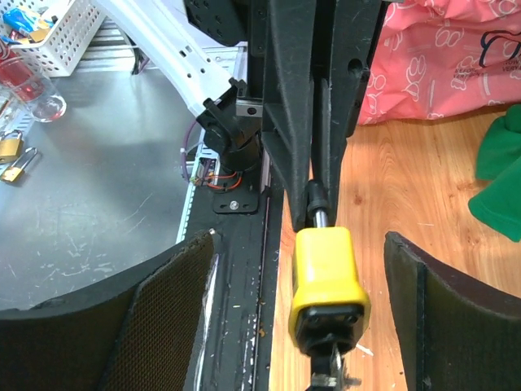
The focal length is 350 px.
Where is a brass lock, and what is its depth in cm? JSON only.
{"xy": [13, 173], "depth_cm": 58.6}
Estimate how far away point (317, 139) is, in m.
0.17
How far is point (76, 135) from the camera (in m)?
0.64
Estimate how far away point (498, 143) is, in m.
0.53
